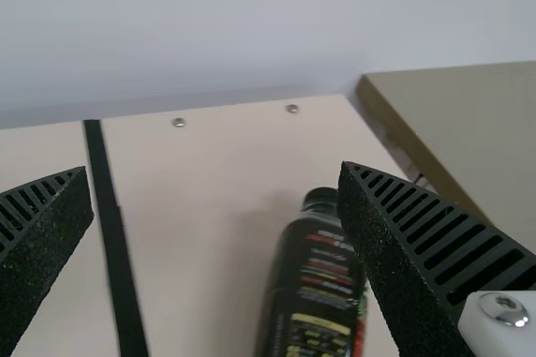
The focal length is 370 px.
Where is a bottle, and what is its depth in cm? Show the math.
Pixel: (312, 325)
Edges: (266, 292), (365, 306)
Span in pixels = √((365 − 266)² + (306 − 292)²) = 100 px
Real span ≈ 6.5 cm
Depth = focal length × real span / span in pixels = 370 × 6.5 / 100 = 24.1 cm
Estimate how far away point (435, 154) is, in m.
0.434
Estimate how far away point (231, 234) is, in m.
0.320
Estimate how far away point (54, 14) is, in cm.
34.0
